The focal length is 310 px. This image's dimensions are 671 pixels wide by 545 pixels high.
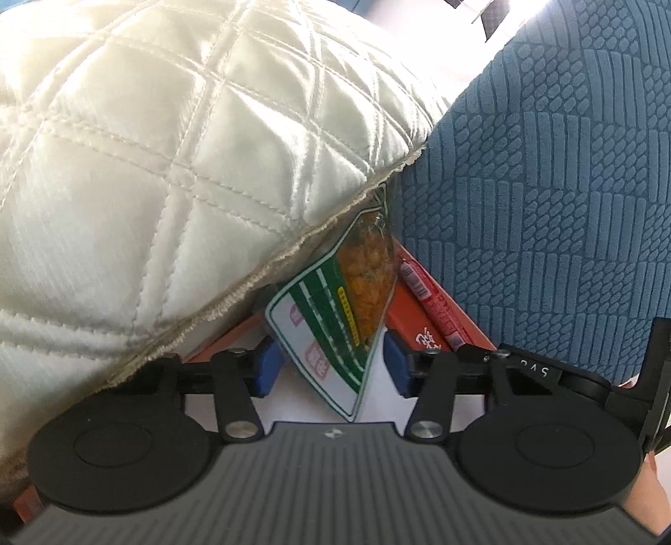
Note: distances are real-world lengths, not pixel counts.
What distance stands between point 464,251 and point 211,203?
23.7 centimetres

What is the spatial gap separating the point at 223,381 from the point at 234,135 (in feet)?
0.253

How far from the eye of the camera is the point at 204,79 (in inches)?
3.62

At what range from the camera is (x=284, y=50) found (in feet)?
0.423

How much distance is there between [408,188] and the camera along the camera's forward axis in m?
0.255

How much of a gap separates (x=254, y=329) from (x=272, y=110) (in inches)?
4.89

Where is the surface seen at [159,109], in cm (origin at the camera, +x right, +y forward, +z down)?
(-5.4, 7.7, -4.7)

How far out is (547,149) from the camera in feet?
0.642

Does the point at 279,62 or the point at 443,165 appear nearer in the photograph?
the point at 279,62

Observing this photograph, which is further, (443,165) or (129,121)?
(443,165)

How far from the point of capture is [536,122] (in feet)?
0.630

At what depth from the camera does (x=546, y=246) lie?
0.232 m

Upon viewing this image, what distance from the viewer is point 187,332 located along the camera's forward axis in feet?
0.287

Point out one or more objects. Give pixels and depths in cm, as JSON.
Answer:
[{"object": "white pillow", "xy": [176, 175], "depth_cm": 7.8}]

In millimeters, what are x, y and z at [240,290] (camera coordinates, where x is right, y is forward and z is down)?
(-32, 104, 9)

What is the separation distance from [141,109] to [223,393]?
85mm

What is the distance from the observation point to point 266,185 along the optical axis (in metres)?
0.103

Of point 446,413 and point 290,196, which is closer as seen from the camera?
point 446,413
